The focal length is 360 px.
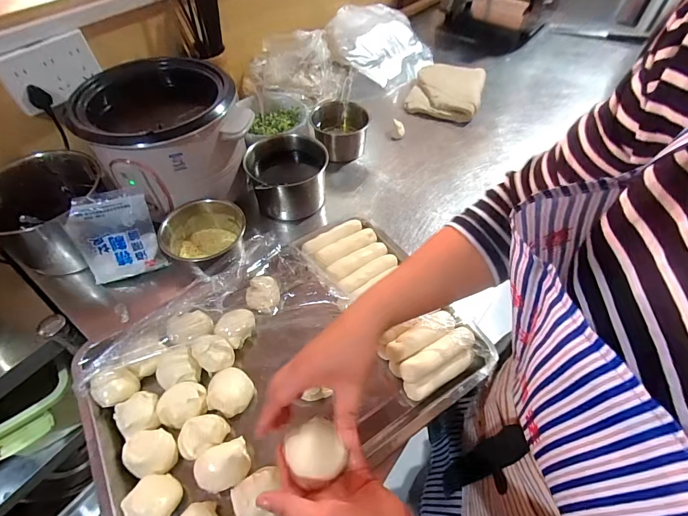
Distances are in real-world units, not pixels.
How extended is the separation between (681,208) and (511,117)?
87.8 centimetres

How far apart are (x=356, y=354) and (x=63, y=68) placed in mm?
705

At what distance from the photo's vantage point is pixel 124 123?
2.151ft

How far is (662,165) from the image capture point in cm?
20.2

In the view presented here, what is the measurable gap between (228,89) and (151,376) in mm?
478

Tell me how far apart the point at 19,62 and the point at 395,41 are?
3.001 ft

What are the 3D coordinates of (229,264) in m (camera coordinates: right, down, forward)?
(-0.181, 0.010, 0.568)

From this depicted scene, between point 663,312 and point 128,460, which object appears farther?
point 128,460

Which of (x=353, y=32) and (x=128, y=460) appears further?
(x=353, y=32)

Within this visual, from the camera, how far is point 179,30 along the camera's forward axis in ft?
2.44

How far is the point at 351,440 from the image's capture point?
1.043 ft

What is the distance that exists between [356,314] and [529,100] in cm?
98.0

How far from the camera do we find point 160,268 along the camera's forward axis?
2.079 ft

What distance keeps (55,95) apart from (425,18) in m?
1.34

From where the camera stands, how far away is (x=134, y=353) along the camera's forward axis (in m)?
0.48

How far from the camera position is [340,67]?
99.4 centimetres

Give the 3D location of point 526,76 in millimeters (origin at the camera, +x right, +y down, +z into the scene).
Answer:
(572, -569, 1128)

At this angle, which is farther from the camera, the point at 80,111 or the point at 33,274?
the point at 33,274

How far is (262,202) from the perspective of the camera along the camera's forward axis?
66.9 cm

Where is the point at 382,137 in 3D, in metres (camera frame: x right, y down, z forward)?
(0.093, -0.295, 0.880)

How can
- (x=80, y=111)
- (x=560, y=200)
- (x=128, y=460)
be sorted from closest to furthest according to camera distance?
1. (x=560, y=200)
2. (x=128, y=460)
3. (x=80, y=111)

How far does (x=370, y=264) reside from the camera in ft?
1.89

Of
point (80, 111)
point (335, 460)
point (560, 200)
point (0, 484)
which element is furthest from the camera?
point (0, 484)
